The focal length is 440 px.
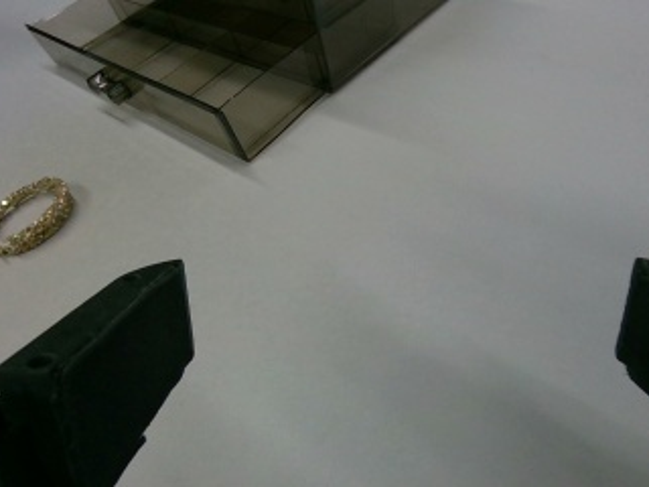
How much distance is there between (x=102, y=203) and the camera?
0.225 meters

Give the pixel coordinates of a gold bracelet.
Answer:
[27,216]

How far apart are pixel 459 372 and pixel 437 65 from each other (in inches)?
6.86

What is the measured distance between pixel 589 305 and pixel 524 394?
3.7 cm

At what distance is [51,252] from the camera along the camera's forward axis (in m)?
0.210

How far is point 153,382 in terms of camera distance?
0.254 ft

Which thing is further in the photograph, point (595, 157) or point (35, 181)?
point (35, 181)

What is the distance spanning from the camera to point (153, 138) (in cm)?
25.2

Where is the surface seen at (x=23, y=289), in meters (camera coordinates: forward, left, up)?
(0.199, 0.128, -0.020)

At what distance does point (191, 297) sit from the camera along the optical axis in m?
0.173

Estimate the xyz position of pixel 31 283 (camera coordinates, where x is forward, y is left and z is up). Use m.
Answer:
(0.200, 0.126, -0.017)

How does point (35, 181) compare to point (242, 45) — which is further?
point (242, 45)

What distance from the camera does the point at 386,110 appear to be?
0.220 metres

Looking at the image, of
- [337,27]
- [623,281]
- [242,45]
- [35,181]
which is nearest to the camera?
[623,281]

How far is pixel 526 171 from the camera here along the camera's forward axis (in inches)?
6.84

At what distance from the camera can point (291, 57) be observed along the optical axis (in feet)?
0.704

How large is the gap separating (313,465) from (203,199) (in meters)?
0.129

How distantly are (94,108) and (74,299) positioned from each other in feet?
0.506
